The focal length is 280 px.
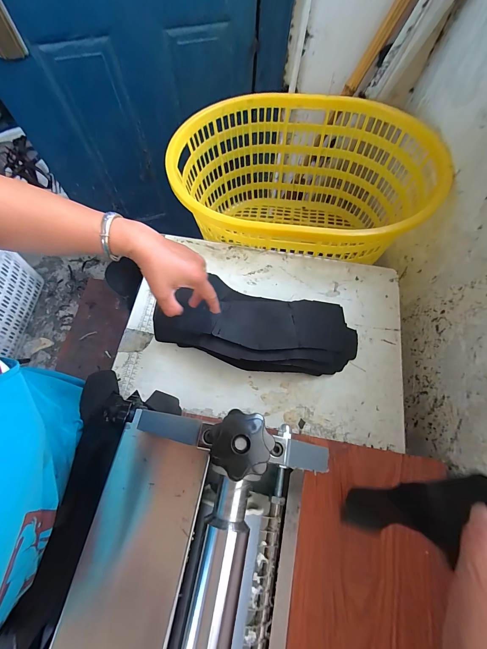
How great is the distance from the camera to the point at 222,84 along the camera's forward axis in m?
0.863

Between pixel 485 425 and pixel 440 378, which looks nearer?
pixel 485 425

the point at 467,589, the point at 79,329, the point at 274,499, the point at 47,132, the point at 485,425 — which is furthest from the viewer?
the point at 79,329

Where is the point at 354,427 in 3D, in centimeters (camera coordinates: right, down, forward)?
(19.6, 18.4, 49.7)

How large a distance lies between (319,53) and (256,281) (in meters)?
0.760

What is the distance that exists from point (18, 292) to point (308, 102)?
1328 mm

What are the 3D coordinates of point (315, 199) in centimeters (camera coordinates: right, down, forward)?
(24.4, -42.7, 95.4)

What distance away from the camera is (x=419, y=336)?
2.066 feet

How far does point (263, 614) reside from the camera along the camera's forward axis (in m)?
0.280

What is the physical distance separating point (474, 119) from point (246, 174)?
1.876 feet

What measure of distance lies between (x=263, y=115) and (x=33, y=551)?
38.45 inches

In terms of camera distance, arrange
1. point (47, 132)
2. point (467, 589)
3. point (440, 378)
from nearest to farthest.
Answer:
1. point (467, 589)
2. point (440, 378)
3. point (47, 132)

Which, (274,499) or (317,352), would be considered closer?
(274,499)

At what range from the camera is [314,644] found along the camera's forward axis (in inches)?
15.80

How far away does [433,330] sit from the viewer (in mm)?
582

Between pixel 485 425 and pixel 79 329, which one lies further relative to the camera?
pixel 79 329

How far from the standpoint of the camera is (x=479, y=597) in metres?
0.167

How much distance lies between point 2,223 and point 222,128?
659 millimetres

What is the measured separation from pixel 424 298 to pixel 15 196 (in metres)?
0.731

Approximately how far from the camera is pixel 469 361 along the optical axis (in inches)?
18.85

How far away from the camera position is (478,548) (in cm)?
18.5

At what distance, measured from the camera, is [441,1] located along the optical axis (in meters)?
0.608

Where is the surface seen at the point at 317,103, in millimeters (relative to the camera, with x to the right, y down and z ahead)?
(195, -581, 735)
